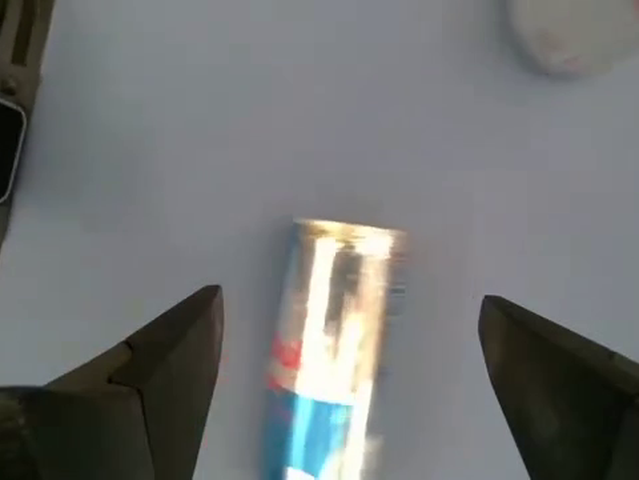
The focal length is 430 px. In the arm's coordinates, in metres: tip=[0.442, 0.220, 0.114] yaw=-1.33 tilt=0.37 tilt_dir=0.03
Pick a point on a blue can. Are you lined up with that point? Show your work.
Blue can: at (334, 339)
Going straight down, the gripper lands at: (338, 292)
Offset right in the image ~ -0.001 m
Offset up in the image ~ -0.018 m
Image right, in the arm's axes = (cos(yaw), sin(yaw)) = (cos(-1.33), sin(-1.33)) = (0.238, -0.971)
Image up, in the arm's axes = (-sin(yaw), cos(yaw)) = (0.971, 0.238)
Move = offset right * image right + offset up * image up = -0.001 * (0.238, -0.971) + (-0.018) * (0.971, 0.238) = (-0.018, -0.003) m
New position = tip + move = (0.442, 0.220) + (-0.018, -0.003) = (0.424, 0.217) m
Distance to move = sqrt((-0.018)**2 + (-0.003)**2) = 0.018 m
Lined up (within 0.02 m)? 0.018 < 0.02, so yes
